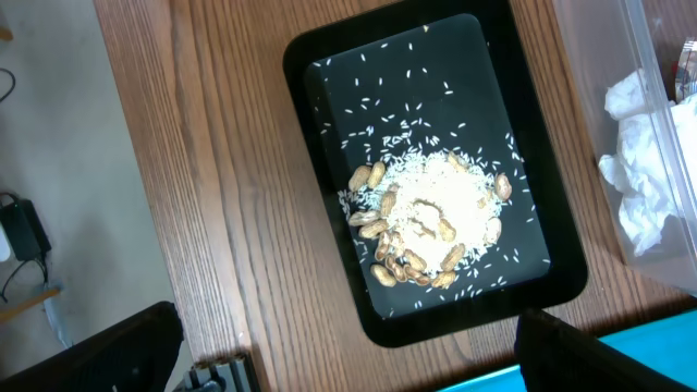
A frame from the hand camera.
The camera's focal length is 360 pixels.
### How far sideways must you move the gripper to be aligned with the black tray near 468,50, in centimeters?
Something like 11cm right.

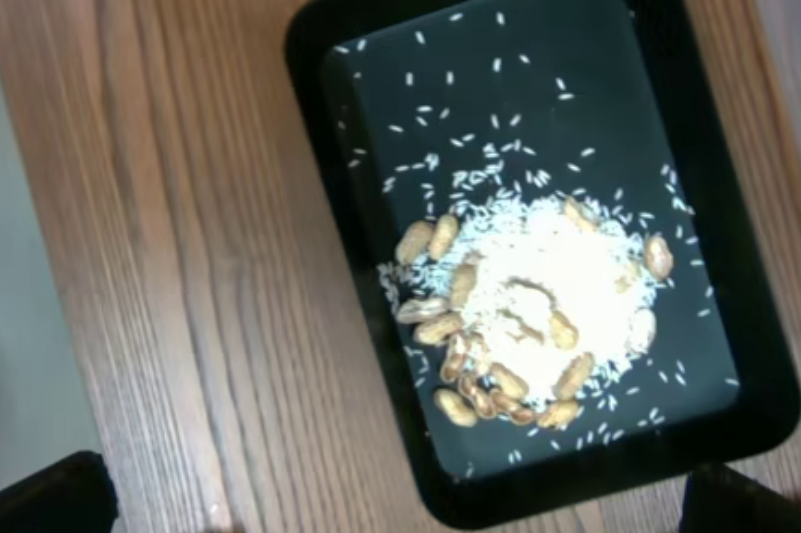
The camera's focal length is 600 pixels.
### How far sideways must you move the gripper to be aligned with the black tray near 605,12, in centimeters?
Something like 11cm right.

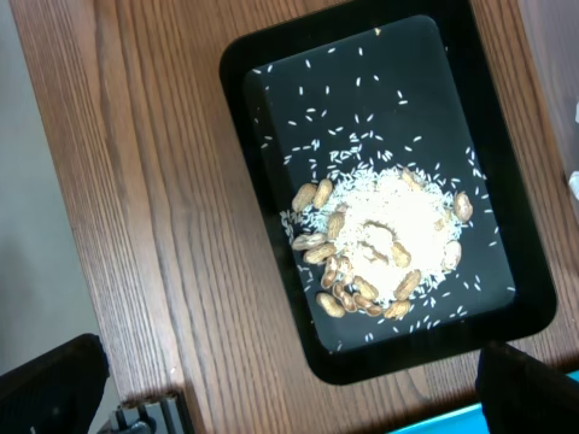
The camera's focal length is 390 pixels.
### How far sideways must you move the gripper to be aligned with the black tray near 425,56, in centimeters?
Something like 11cm right.

